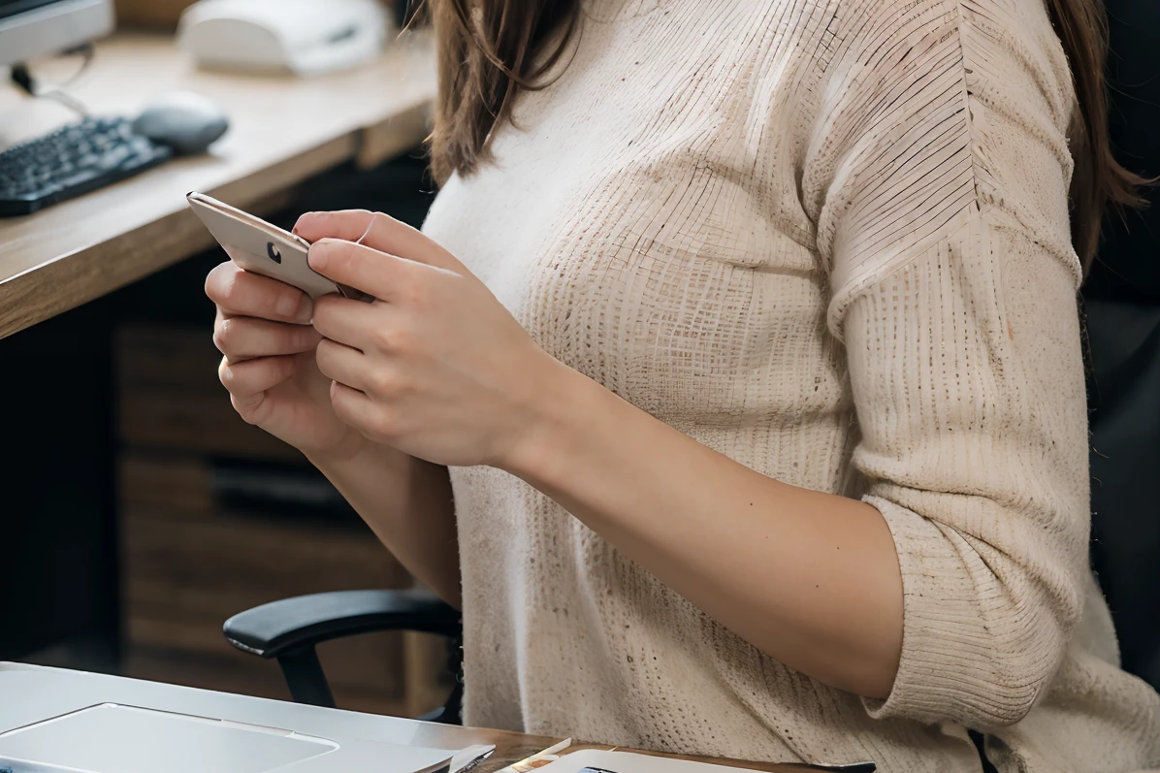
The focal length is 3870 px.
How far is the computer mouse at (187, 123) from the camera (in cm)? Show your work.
Opposite edges: (132, 123), (230, 123)
Actual size ≈ 7.7 cm
Apparent size = 230 - 132 = 98 px
Depth = focal length · actual size / apparent size = 3870 · 7.7 / 98 = 304.1 cm
